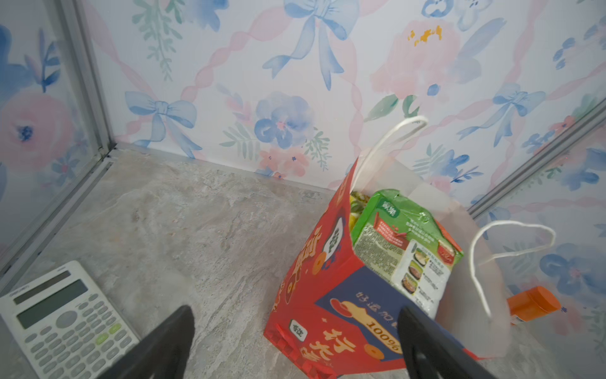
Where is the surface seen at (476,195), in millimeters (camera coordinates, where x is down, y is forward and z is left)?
(3, 790, -667)

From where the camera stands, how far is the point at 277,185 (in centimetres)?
59.1

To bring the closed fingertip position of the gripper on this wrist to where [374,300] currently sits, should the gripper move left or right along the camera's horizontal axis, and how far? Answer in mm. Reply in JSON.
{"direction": "right", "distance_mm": 66}

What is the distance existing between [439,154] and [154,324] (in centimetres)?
78.6

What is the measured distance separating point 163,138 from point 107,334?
15.78 inches

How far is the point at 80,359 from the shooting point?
0.25m

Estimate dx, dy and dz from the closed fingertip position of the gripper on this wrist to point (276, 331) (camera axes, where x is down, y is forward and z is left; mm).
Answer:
(138, 219, 31)

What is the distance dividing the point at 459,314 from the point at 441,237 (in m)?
0.08

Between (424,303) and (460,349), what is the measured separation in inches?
7.10

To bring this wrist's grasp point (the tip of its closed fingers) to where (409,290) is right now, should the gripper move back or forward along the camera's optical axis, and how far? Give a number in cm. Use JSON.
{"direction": "forward", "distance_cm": 12.3}

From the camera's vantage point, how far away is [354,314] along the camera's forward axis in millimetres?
202

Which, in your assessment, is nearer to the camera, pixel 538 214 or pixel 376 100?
pixel 376 100

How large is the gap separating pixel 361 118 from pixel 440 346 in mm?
545

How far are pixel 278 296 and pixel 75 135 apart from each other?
510 mm

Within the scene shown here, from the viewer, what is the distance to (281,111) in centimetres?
51.3

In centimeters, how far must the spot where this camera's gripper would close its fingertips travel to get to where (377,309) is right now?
12.1

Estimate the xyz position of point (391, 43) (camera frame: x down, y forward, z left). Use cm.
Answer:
(-29.6, 44.6, -19.7)

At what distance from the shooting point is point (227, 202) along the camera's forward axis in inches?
19.30

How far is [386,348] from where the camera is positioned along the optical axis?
8.01 inches

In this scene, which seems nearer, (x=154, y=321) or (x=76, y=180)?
(x=154, y=321)

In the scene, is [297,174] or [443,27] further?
[297,174]

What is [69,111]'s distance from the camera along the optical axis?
1.339 ft

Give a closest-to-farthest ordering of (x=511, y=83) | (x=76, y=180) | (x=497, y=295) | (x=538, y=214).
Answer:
1. (x=497, y=295)
2. (x=76, y=180)
3. (x=511, y=83)
4. (x=538, y=214)

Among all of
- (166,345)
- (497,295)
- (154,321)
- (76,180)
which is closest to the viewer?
(166,345)

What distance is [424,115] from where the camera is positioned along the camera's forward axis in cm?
56.0

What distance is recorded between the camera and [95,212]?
374mm

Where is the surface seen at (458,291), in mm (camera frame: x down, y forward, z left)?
(102, 237, -179)
